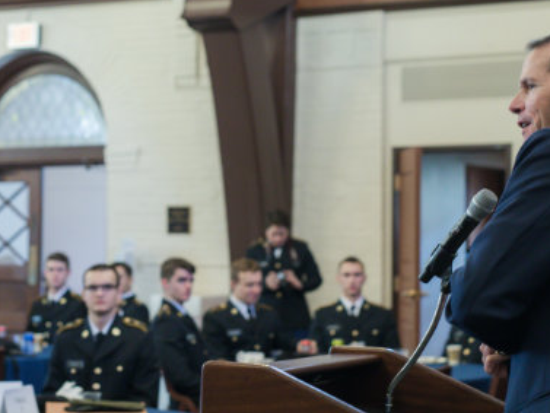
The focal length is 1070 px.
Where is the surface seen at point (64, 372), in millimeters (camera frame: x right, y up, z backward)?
(-1048, -829, -5327)

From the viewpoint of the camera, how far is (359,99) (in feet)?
29.6

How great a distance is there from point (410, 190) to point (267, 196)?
119 cm

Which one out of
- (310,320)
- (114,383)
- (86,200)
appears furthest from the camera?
(86,200)

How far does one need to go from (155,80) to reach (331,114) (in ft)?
5.54

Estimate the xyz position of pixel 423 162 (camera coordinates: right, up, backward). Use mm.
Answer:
(1588, 466, -11491)

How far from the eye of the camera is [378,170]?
9.00 meters

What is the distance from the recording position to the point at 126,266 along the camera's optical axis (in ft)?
27.5

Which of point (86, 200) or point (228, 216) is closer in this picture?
point (228, 216)

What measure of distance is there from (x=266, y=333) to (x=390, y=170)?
2.63 meters

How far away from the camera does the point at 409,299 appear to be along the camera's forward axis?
896 centimetres

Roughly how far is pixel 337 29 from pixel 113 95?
219 cm

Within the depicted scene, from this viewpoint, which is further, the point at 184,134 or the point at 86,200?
the point at 86,200

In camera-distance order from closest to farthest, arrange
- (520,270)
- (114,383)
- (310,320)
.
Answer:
1. (520,270)
2. (114,383)
3. (310,320)

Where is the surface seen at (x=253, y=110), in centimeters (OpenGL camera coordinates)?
(-18, 79, -882)

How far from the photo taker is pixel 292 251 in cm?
832

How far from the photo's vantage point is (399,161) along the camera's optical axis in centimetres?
899

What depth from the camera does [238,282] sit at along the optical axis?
6.76 m

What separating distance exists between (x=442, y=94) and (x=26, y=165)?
14.1 feet

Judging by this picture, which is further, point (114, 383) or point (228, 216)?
point (228, 216)

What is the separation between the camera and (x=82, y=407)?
170 inches

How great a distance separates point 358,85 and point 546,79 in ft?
23.5

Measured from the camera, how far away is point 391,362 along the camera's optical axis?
222cm
